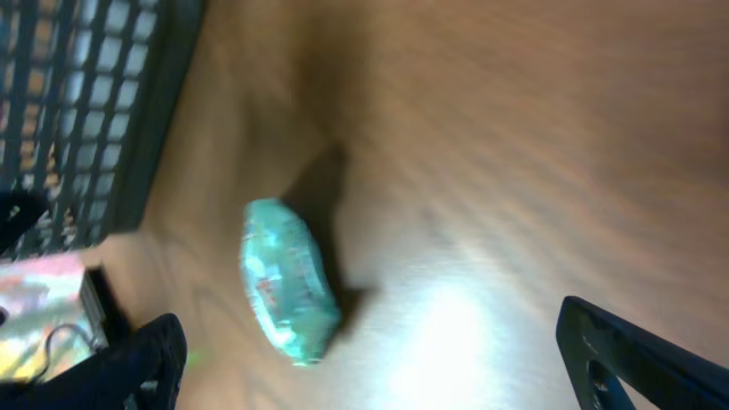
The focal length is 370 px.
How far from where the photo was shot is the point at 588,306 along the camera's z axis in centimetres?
8.5

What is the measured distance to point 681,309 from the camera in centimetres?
14.4

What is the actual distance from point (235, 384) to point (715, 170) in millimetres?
368

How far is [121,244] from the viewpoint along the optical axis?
1.671 feet

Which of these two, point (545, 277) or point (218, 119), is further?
point (218, 119)

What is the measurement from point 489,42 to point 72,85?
34.7 centimetres

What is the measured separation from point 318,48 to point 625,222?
0.218 meters

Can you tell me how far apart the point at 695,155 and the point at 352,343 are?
0.207 meters

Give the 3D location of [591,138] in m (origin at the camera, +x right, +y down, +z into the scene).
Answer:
(0.102, -0.029, 0.162)

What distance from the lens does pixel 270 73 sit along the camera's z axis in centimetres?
30.1

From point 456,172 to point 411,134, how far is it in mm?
36

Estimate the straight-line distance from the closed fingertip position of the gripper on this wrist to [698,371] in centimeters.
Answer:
6.6

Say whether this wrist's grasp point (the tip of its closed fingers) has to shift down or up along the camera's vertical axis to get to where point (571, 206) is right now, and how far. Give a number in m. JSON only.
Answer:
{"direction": "up", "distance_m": 0.033}

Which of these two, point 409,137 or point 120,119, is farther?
point 120,119

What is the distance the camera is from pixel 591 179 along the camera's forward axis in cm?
16.2

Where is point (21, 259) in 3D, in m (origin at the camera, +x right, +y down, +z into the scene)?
(-0.368, 0.060, 0.396)

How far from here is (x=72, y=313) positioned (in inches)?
21.35

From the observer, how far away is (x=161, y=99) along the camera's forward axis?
383 mm

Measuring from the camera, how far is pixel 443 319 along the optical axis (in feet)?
0.681

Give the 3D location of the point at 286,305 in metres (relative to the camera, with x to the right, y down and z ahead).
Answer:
(-0.048, 0.065, 0.235)

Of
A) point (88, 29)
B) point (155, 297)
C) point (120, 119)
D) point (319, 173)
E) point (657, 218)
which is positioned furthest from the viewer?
point (155, 297)

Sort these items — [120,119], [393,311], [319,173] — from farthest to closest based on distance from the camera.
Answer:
[120,119], [319,173], [393,311]

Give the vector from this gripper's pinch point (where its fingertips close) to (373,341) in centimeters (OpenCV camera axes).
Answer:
(0.8, 5.4, 14.4)

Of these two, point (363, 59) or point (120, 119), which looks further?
point (120, 119)

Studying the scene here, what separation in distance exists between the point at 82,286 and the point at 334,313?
1.710 feet

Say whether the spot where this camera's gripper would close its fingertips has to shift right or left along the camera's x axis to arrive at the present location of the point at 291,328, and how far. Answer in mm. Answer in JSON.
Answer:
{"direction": "left", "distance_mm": 43}

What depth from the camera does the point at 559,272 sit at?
0.171 m
